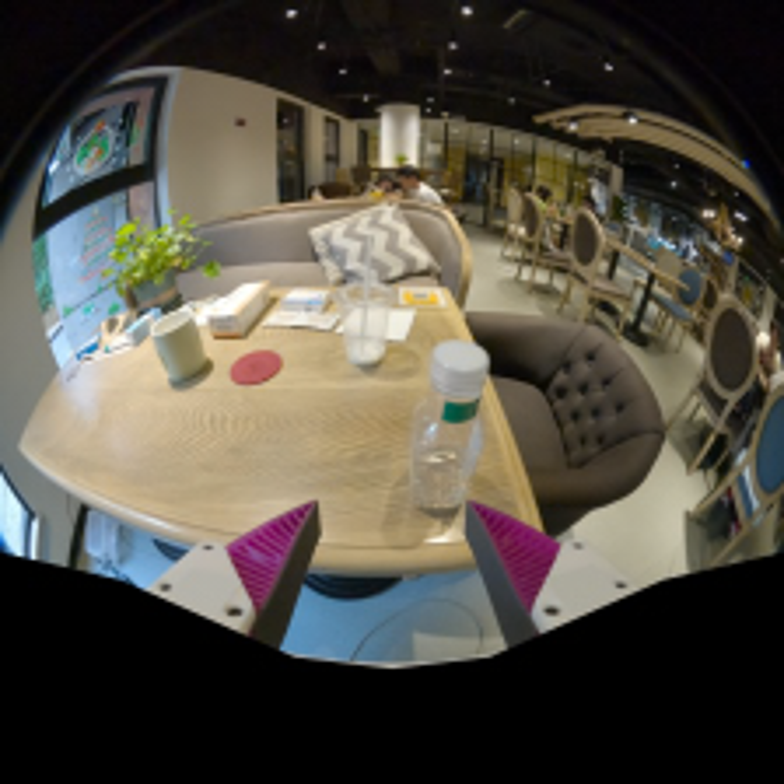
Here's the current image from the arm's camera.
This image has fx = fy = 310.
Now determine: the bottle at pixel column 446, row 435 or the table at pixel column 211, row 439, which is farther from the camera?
the table

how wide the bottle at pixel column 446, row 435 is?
approx. 5.3 cm

